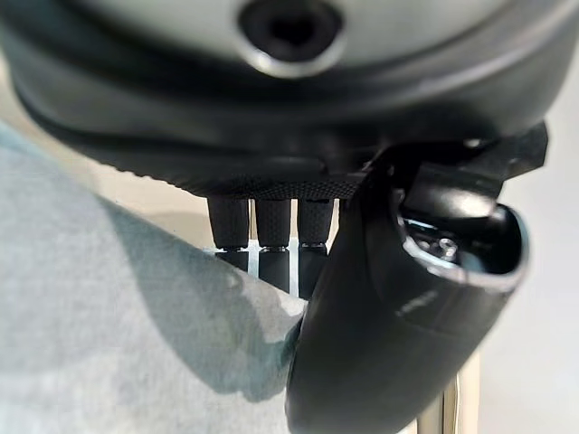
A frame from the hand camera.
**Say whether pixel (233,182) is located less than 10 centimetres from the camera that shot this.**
Yep.

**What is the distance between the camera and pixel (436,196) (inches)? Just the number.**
2.5

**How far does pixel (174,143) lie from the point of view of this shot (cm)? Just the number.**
6.1

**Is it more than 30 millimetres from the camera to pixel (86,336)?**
Yep.

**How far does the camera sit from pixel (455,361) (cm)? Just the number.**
6.9

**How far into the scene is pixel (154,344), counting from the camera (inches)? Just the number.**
3.0

